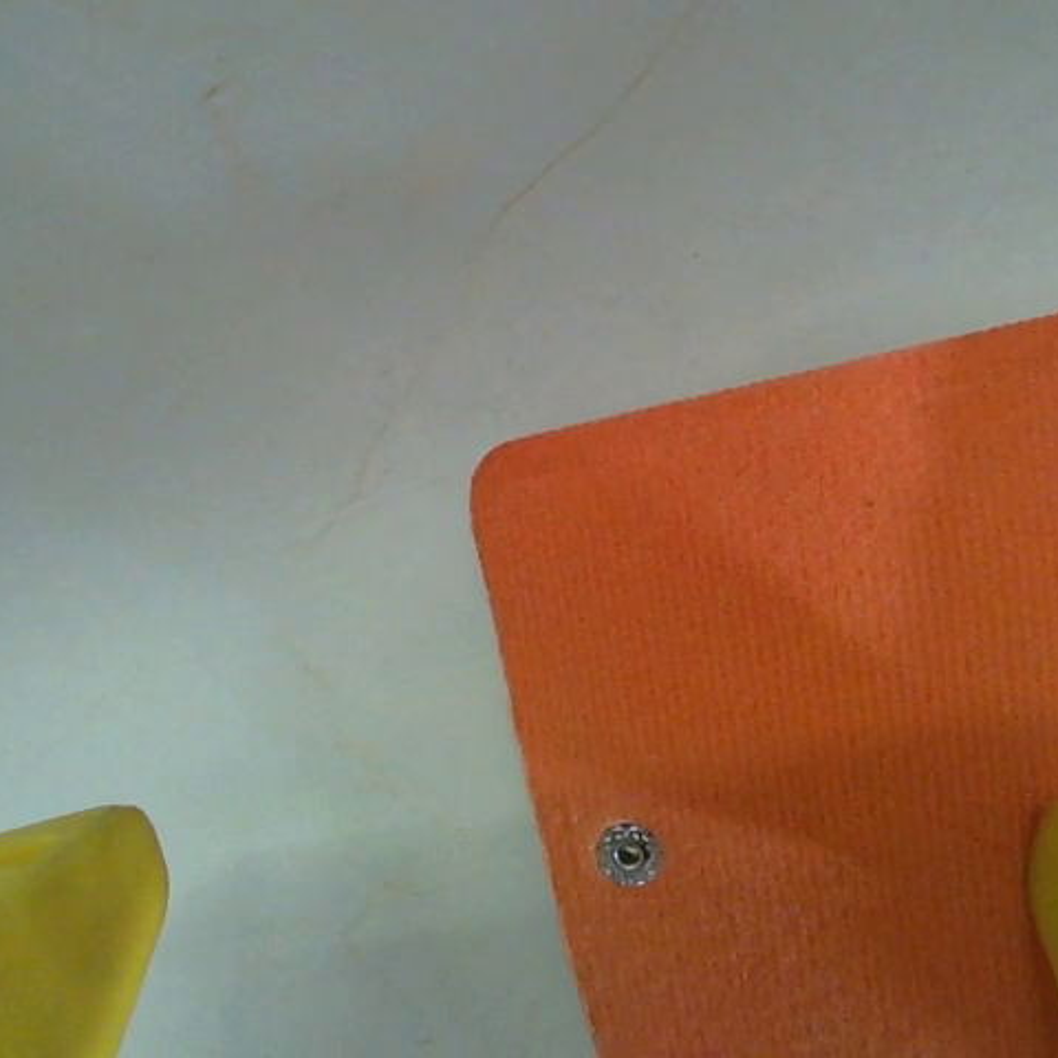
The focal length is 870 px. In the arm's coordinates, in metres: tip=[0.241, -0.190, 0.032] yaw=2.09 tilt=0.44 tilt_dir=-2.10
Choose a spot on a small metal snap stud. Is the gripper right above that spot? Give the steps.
Small metal snap stud: at (629, 854)
Spot straight below the gripper: (617, 804)
Gap right in the image ≈ 0.001 m
Gap up in the image ≈ -0.006 m
Image right, in the arm's axes = (cos(yaw), sin(yaw)) = (cos(2.09), sin(2.09)) = (-0.496, 0.868)
Image up, in the arm's axes = (-sin(yaw), cos(yaw)) = (-0.868, -0.496)
Move = gap right × image right + gap up × image up = 0.001 × (-0.496, 0.868) + (-0.006) × (-0.868, -0.496) = (0.005, 0.004) m
New position = tip + move = (0.241, -0.190) + (0.005, 0.004) = (0.246, -0.186) m
Length of the move = √(0.005² + 0.004²) = 0.006 m
Lined up (within 0.02 m)? 0.006 < 0.02, so yes
